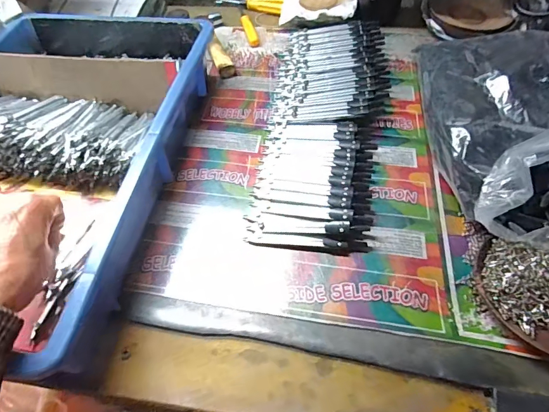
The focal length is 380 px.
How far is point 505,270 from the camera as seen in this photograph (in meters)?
0.338

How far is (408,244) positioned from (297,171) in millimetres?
133

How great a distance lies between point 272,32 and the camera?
597 mm

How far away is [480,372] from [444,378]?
1.17 inches

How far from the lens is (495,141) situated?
399 millimetres

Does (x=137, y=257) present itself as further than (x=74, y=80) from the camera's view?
No

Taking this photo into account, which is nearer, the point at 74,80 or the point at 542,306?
the point at 542,306

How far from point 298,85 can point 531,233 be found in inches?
11.90

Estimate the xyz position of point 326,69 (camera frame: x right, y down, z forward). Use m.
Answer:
(0.069, -0.182, 0.508)

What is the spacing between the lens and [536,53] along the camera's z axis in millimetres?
437

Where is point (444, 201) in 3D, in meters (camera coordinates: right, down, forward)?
(0.175, -0.005, 0.411)

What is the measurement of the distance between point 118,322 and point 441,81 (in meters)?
0.433

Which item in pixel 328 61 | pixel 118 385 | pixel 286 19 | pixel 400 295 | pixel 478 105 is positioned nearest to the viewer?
pixel 118 385

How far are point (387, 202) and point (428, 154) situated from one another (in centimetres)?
8.7

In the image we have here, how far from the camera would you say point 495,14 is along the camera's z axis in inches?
22.83

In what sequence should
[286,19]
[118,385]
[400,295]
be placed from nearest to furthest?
1. [118,385]
2. [400,295]
3. [286,19]

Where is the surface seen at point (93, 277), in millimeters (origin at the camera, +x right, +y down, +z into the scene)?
(-132, 52, 268)

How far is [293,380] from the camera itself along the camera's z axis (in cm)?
30.3

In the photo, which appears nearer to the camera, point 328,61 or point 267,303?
point 267,303

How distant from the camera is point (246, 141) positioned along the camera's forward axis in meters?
0.457

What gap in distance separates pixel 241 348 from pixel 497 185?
0.857ft

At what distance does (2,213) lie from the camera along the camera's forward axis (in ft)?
0.810

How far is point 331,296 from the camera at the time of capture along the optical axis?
1.130ft
